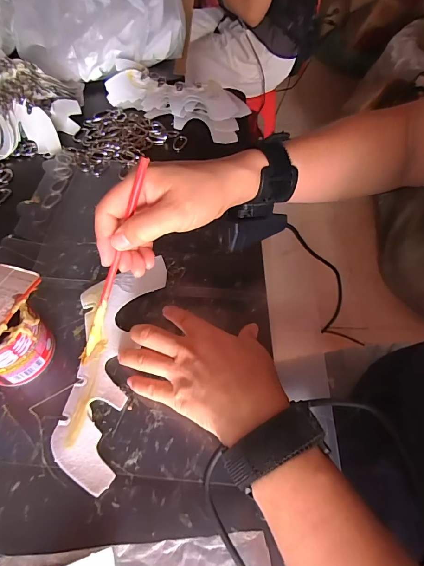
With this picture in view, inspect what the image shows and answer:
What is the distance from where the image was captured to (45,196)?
0.426 m

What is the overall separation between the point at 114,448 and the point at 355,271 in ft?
3.712

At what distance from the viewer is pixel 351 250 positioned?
3.992 feet

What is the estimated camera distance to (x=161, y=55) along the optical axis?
60.6 cm

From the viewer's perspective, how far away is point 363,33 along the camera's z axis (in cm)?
203.9

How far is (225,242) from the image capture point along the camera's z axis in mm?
307

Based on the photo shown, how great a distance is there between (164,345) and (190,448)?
0.286ft

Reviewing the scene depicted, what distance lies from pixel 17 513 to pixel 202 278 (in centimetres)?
24.7

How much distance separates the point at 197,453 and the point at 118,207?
8.09 inches

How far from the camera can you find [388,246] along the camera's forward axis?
47.15 inches

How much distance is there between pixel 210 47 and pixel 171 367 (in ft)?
3.880

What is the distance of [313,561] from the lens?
182 millimetres

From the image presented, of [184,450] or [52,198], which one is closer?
[184,450]

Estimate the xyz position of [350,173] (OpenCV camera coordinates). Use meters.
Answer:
(0.123, -0.098, 0.297)

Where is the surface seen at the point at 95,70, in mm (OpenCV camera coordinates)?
(-209, -380, 568)

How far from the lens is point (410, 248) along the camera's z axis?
1.180 metres

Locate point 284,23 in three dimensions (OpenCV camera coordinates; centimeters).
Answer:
(22.4, -80.3, 99.5)

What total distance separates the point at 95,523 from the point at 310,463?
0.543 ft

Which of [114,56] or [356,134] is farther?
[114,56]

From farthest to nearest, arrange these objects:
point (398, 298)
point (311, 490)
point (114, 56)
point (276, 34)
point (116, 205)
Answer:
point (398, 298)
point (276, 34)
point (114, 56)
point (116, 205)
point (311, 490)

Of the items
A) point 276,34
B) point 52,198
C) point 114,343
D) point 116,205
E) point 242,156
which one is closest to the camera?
point 116,205

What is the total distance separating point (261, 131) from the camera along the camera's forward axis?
151.3 cm

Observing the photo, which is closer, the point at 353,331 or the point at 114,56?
the point at 114,56
